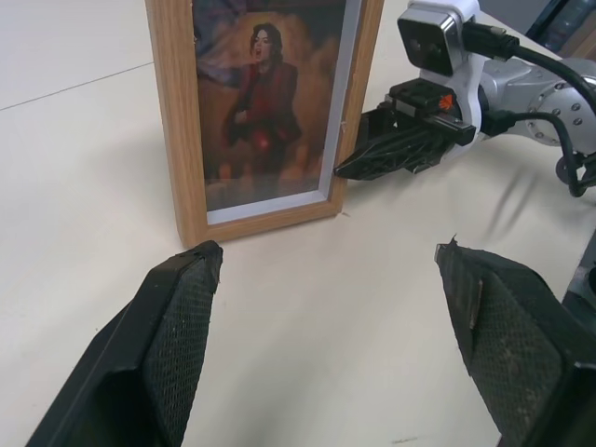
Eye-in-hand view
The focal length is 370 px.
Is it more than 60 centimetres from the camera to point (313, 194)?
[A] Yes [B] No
B
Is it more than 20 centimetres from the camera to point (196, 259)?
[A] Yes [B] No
B
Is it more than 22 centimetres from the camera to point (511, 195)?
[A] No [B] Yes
B
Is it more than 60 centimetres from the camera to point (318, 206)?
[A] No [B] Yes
A
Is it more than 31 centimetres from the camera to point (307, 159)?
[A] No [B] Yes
A
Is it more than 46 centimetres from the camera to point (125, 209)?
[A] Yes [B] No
B
